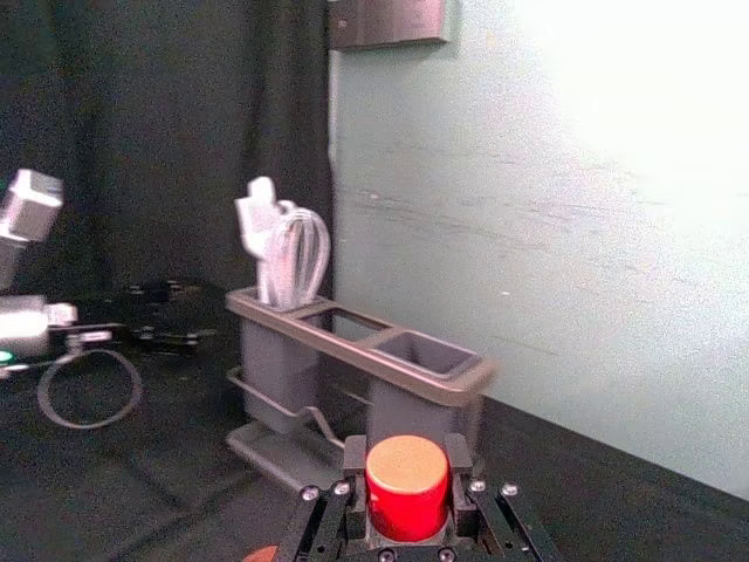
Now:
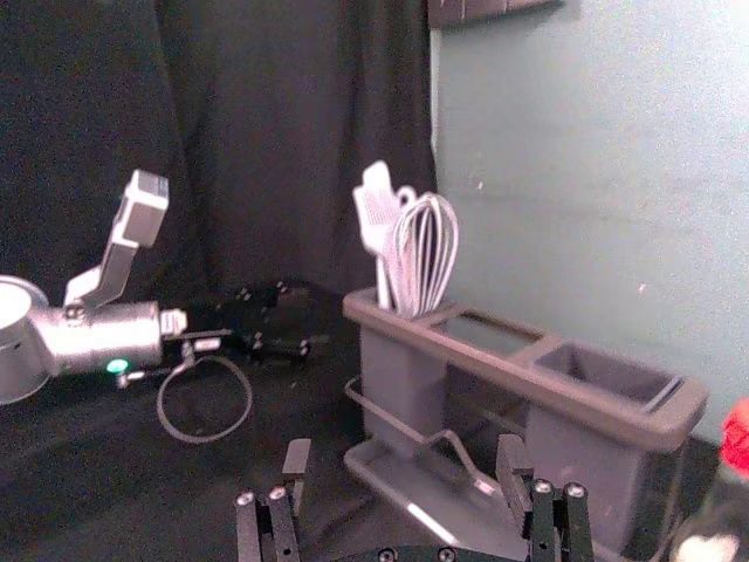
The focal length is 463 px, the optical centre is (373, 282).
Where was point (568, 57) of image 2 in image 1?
[447, 90]
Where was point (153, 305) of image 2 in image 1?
[40, 298]
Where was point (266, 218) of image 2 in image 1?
[163, 217]
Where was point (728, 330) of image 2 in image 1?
[566, 329]
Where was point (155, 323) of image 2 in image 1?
[41, 316]
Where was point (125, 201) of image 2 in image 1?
[11, 196]
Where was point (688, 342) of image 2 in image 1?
[538, 339]
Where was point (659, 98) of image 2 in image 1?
[517, 133]
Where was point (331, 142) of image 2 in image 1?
[232, 146]
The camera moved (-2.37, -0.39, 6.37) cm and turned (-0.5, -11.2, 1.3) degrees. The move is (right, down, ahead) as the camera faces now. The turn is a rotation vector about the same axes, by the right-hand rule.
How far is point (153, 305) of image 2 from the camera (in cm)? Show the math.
Same point in image 1: (40, 298)
Lens distortion: small
Without the rotation = (40, 298) rotated by (0.5, 11.2, -1.3) degrees = (162, 298)
Shift in x = 162 - 153 = 9 px, too small to triangulate
Estimated depth ≈ 41.0 cm
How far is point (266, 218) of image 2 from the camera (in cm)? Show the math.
Same point in image 1: (163, 217)
Lens distortion: small
Without the rotation = (163, 217) rotated by (0.5, 11.2, -1.3) degrees = (263, 221)
Shift in x = 263 - 266 = -3 px, too small to triangulate
Estimated depth ≈ 87.1 cm
